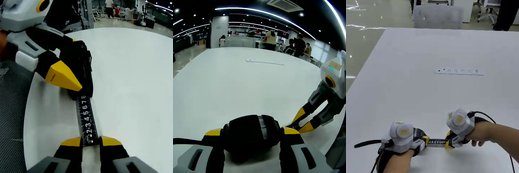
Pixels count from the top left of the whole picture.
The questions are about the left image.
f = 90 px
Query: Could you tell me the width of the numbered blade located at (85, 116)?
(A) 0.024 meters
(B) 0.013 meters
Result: A
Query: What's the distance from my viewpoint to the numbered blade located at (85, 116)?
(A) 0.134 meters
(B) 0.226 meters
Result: A
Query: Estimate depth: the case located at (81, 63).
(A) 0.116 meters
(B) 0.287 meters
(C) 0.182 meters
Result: A
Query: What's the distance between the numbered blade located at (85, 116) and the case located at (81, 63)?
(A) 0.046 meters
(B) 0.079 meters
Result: B
